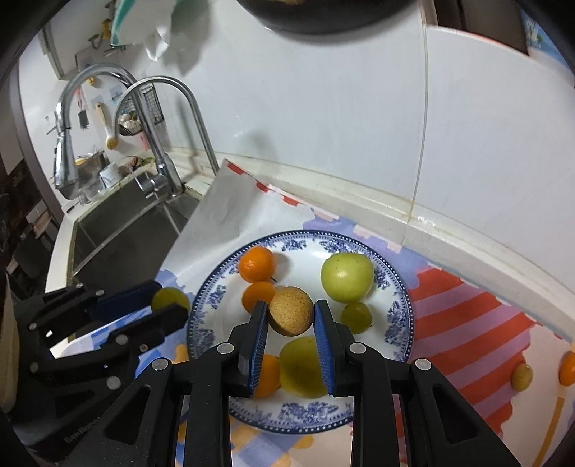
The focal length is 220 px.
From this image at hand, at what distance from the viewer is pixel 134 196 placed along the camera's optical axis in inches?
22.49

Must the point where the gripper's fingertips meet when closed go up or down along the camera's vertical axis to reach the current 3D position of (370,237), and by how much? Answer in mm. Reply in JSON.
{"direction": "up", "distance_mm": 48}

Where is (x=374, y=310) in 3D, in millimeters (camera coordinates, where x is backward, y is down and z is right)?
(-193, 60, 79)

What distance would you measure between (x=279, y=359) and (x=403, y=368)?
0.339ft

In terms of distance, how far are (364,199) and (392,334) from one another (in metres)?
0.155

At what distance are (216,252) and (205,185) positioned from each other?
8.95 inches

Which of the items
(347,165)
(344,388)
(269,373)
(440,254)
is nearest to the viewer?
(344,388)

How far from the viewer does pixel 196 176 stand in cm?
49.9

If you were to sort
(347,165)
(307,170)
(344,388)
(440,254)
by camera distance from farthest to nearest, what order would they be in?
(307,170) → (347,165) → (440,254) → (344,388)

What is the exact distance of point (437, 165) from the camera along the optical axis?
0.164m

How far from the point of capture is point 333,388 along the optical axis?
66mm

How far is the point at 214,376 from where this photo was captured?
6.3 centimetres

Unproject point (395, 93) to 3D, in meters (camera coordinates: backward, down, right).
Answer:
(-0.146, -0.138, 0.094)

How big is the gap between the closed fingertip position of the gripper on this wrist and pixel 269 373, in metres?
0.063

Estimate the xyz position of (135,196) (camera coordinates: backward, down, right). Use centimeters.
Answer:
(-56.5, -16.1, -49.1)

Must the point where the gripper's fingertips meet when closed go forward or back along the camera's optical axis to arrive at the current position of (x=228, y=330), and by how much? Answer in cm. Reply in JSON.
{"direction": "forward", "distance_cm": 7.2}

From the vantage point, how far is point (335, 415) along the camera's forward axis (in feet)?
0.423

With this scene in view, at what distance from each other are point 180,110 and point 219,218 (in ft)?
1.174

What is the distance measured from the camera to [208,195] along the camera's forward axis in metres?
0.264

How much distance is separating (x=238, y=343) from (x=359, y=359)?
0.048 m

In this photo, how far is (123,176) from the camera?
711 mm

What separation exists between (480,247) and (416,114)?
0.489ft

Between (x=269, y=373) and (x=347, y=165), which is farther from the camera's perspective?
(x=347, y=165)

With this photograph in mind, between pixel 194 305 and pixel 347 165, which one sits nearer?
pixel 194 305

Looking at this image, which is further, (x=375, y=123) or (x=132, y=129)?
(x=132, y=129)

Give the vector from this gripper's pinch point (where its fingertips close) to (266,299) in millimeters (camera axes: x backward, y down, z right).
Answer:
(-71, 12, -23)

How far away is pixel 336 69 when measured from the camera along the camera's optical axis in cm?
16.4
